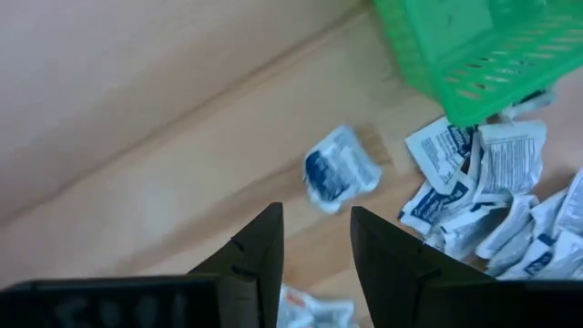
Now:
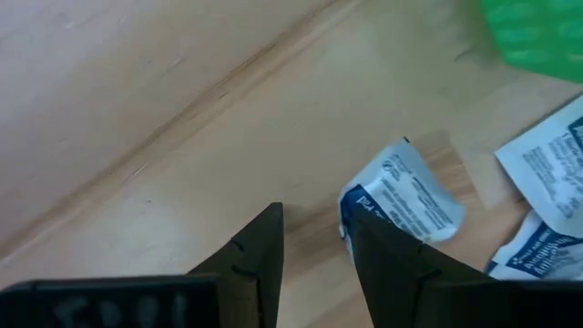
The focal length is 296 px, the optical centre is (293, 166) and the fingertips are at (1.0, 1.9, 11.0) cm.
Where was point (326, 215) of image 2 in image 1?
[295, 168]
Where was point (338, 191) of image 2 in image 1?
[303, 154]
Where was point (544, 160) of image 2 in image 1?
[432, 147]
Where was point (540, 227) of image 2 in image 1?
[431, 190]
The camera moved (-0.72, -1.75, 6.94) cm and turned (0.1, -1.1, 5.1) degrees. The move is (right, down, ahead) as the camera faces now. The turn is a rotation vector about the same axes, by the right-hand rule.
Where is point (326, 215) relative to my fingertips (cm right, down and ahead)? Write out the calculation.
Match in image 1: (295, 168)
Lens distortion: small
Corrected for the turn = (295, 168) rotated by (-0.1, 1.1, -5.1) degrees = (301, 168)
Shift in y = 168 - 215 = -47 px
Pixels from centre = 168 - 166 = 2 px
Depth = (focal length * move down - pixels from centre * move ahead) / shift = (296 * (-1.75) - 2 * 6.94) / (-47) = (-518 - 13.88) / (-47) = -531.88 / (-47) = 11.3 cm
Right of the camera = (x - centre x) * depth / focal length = (326 - 293) * 11.3 / 296 = 1.3 cm
Down from the camera = (y - centre y) * depth / focal length = (215 - 166) * 11.3 / 296 = 1.9 cm
From the fingertips = (right, down, depth) - fingertips = (1.3, 1.9, 11.3) - (1.0, 1.9, 11.0) = (0.3, 0.0, 0.3) cm
Between the fingers? yes
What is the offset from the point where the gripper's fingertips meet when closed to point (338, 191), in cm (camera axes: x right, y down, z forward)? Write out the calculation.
Match in image 1: (303, 154)
Lens distortion: small
Corrected for the turn = (303, 154) rotated by (-0.1, 1.1, -5.1) degrees = (308, 153)
Shift in y = 153 - 191 = -38 px
Pixels from centre = 153 - 166 = -13 px
Depth = (focal length * move down - pixels from centre * move ahead) / shift = (296 * (-1.75) - (-13) * 6.94) / (-38) = (-518 - (-90.22)) / (-38) = -427.78 / (-38) = 11.3 cm
Right of the camera = (x - centre x) * depth / focal length = (338 - 293) * 11.3 / 296 = 1.7 cm
Down from the camera = (y - centre y) * depth / focal length = (191 - 166) * 11.3 / 296 = 1.0 cm
From the fingertips = (right, down, depth) - fingertips = (1.7, 1.0, 11.3) - (1.0, 1.9, 11.0) = (0.7, -0.9, 0.3) cm
Between the fingers? maybe
